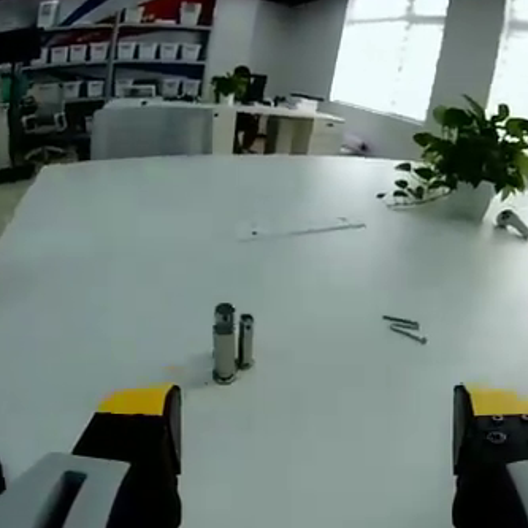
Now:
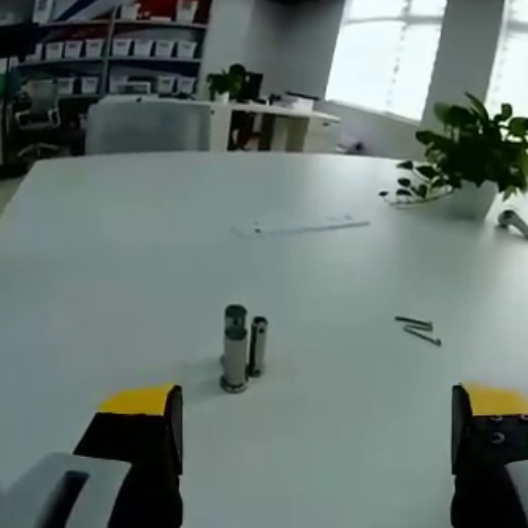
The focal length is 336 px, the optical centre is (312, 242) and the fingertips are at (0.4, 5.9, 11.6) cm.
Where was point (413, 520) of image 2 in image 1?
[407, 516]
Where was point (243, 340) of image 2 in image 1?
[231, 335]
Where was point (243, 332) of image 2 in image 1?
[231, 328]
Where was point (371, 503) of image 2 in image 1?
[365, 497]
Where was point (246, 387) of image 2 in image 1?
[236, 378]
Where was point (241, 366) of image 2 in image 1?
[230, 359]
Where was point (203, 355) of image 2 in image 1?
[197, 352]
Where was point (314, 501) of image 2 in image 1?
[309, 492]
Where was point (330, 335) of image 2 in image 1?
[319, 332]
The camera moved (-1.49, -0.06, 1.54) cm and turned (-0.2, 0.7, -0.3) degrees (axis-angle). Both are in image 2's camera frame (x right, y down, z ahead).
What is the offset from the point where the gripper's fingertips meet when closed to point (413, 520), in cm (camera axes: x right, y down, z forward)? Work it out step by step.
Same point in image 1: (407, 516)
Lens distortion: too large to triangulate
Depth: about 17.8 cm
Right of the camera: about 7.5 cm
Down from the camera: about 20.8 cm
From the fingertips = (right, down, depth) - fingertips = (7.5, 20.8, 17.8) - (0.4, 5.9, 11.6) = (7.1, 14.9, 6.2) cm
Is that point where the fingertips would close? no
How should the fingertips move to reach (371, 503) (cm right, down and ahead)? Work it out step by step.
Same point in image 1: (365, 497)
Lens distortion: too large to triangulate
Depth: about 19.3 cm
Right of the camera: about 4.5 cm
Down from the camera: about 19.6 cm
From the fingertips = (right, down, depth) - fingertips = (4.5, 19.6, 19.3) - (0.4, 5.9, 11.6) = (4.1, 13.7, 7.7) cm
Is that point where the fingertips would close? no
